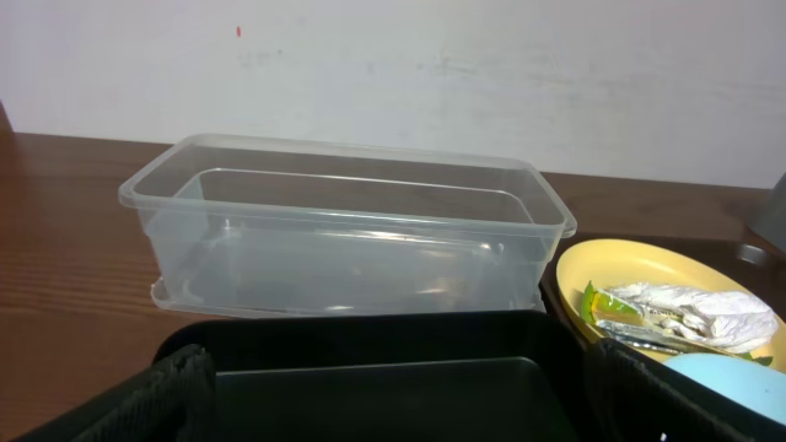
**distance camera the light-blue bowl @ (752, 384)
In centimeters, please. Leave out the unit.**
24.5

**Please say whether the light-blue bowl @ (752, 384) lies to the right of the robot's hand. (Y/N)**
Y

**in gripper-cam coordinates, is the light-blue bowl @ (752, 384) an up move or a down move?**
down

